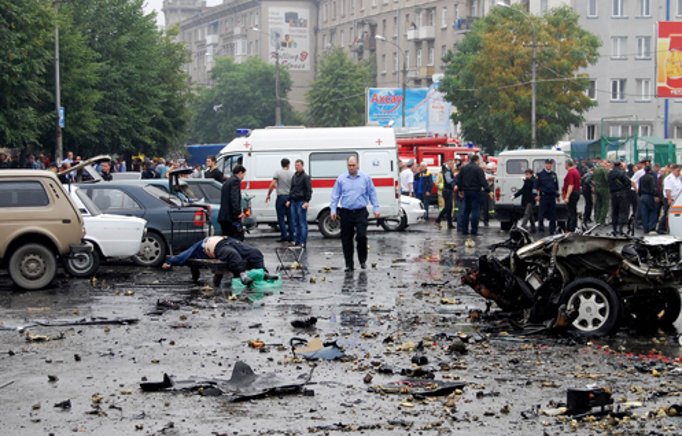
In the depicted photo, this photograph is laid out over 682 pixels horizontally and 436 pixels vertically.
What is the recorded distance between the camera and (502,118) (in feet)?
197

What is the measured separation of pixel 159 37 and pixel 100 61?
17.2 feet

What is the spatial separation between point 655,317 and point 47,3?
3869 cm

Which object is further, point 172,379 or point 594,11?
point 594,11

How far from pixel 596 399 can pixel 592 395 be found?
4cm

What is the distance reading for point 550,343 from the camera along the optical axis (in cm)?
1008

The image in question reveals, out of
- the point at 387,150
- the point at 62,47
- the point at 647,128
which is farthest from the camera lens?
the point at 647,128

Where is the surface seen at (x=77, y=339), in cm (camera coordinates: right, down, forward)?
(-273, 126, 1045)

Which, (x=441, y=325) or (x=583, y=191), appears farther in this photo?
(x=583, y=191)

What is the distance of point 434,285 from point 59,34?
110 feet

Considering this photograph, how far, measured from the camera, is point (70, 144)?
48941 mm

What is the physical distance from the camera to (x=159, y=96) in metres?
56.5

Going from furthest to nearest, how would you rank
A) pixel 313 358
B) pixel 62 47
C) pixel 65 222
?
pixel 62 47
pixel 65 222
pixel 313 358

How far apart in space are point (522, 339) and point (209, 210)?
9381 millimetres

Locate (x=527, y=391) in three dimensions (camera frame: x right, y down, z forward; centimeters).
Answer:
(148, 138, 795)

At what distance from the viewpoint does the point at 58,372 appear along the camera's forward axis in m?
8.78

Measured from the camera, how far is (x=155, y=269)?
58.2ft

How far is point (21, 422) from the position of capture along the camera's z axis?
7075 mm

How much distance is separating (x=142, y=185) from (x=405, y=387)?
37.1 ft

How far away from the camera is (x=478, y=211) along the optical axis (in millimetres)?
25158

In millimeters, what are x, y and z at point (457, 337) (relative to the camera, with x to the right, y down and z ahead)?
(1197, 1232, 10299)

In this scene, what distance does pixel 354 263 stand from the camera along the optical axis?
18.4m

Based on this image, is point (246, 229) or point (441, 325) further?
point (246, 229)
